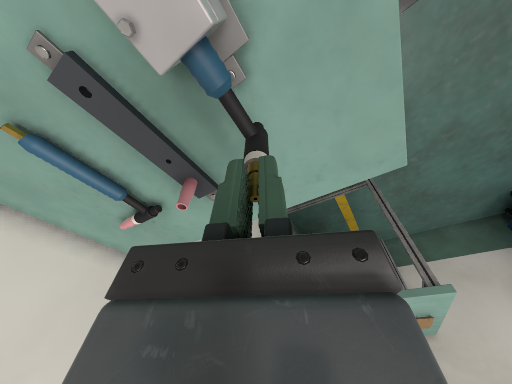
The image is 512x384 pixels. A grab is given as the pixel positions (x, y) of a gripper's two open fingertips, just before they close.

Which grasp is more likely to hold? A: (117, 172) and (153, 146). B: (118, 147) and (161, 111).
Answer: B

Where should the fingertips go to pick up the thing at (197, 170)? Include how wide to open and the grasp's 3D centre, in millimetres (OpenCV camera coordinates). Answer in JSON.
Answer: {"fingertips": [[131, 149], [163, 124]], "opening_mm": 64, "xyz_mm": [-135, -67, 224]}

